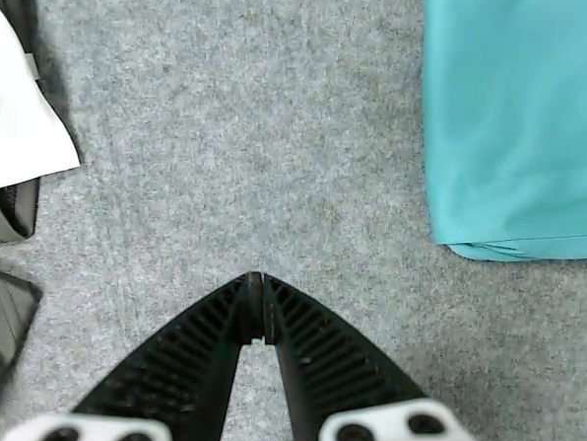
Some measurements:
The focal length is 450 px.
Estimate depth: the spot at pixel <389, 158>. Tell me briefly. Answer: Approximately 9.7 inches.
Tell me the distance between the camera and the spot at pixel <551, 123>. Tell me briefly. Answer: 9.6 inches, roughly.
How far into the scene is the spot at pixel <352, 269>, counting from the camera? Tell me briefly. Answer: About 10.0 inches from the camera.
How far off is the spot at pixel <559, 125> from whoever took this picture? Answer in a sentence. Answer: Its depth is about 9.6 inches.
Distance of the spot at pixel <380, 240> from the lens? Answer in a sentence. Answer: I'd say 10.0 inches.
is the camera less than 20 inches away from the spot at pixel <225, 158>
(yes/no) Answer: yes
If I'm looking through this camera, how far away is the spot at pixel <163, 309>? Answer in a sentence. Answer: Its depth is about 10.2 inches.
